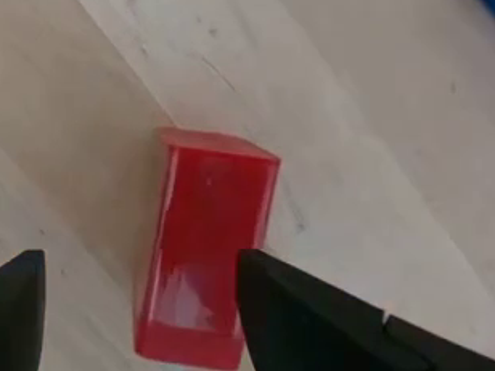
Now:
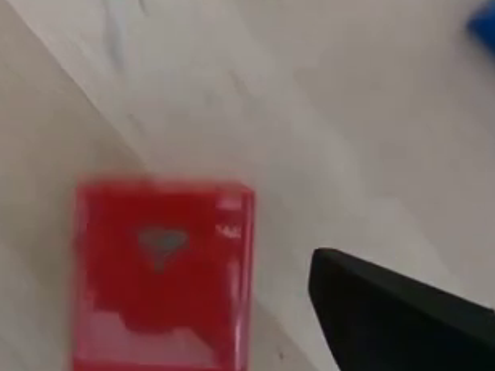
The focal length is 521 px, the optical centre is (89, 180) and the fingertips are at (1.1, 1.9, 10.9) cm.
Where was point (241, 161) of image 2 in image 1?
[246, 95]
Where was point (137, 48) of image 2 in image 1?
out of view
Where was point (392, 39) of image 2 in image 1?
out of view
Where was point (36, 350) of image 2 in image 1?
[70, 287]
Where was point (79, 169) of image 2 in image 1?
[95, 104]
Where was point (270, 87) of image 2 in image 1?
[273, 23]
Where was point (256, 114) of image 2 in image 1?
[262, 49]
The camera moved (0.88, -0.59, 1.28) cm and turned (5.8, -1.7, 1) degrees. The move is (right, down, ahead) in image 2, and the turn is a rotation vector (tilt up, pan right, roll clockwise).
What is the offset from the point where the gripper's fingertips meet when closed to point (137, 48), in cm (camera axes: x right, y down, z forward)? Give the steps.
Match in image 1: out of view, so can't triangulate
Estimated depth ≈ 14.7 cm
Right of the camera = (x - centre x) × depth / focal length = (137 - 89) × 14.7 / 521 = 1.4 cm
Down from the camera = (y - centre y) × depth / focal length = (48 - 180) × 14.7 / 521 = -3.7 cm
Offset = (right, down, depth) - fingertips = (1.4, -3.7, 14.7) - (1.1, 1.9, 10.9) = (0.3, -5.6, 3.8) cm
Between the fingers? no
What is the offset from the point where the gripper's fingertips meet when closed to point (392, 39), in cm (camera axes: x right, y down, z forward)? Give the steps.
Match in image 1: out of view, so can't triangulate
Estimated depth ≈ 14.1 cm
Right of the camera = (x - centre x) × depth / focal length = (392 - 89) × 14.1 / 521 = 8.2 cm
Down from the camera = (y - centre y) × depth / focal length = (39 - 180) × 14.1 / 521 = -3.8 cm
Offset = (right, down, depth) - fingertips = (8.2, -3.8, 14.1) - (1.1, 1.9, 10.9) = (7.1, -5.7, 3.2) cm
Between the fingers? no
